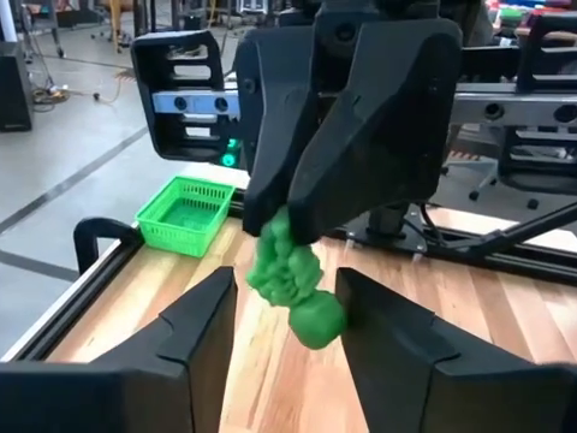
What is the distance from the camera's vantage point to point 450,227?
71.9 cm

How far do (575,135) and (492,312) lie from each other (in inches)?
18.91

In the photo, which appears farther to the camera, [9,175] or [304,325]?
[9,175]

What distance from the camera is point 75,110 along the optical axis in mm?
3524

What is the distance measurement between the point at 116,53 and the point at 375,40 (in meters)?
6.23

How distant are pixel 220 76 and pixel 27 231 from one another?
7.339 feet

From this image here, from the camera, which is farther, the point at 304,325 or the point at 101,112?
the point at 101,112

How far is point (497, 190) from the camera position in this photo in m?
2.95

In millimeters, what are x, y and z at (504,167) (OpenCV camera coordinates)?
(81, -18, 153)

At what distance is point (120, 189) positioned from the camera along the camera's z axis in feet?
7.95

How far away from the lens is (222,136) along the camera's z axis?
181 mm

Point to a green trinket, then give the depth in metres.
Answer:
(291, 286), 0.094 metres

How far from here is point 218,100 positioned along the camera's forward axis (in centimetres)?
16.5

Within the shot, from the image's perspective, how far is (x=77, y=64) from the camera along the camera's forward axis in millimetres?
4813

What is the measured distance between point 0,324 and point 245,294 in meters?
1.44

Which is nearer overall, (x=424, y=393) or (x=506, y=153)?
(x=424, y=393)

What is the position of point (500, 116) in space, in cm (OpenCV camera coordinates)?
(7.1, -3.4, 13.7)

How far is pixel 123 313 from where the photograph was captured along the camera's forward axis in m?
0.46
